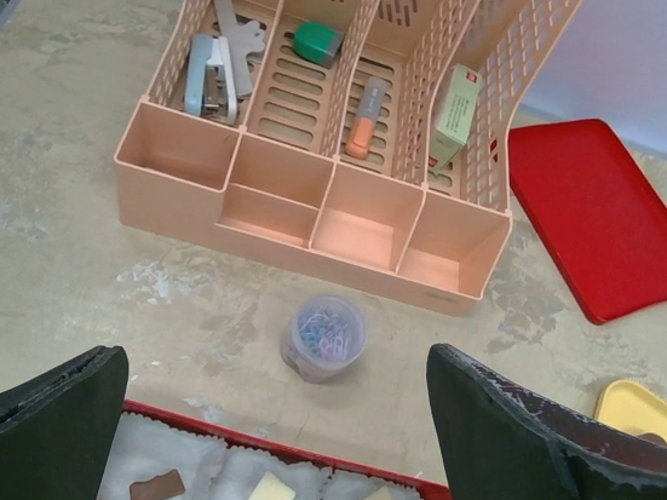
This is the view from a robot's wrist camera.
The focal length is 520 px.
the spot at column 53, row 101 z distance from camera ... 18.9 inches.
the spot at column 626, row 286 z-depth ... 23.1 inches.
Distance (the spot at column 53, row 101, the spot at column 496, row 280) ... 18.4 inches.
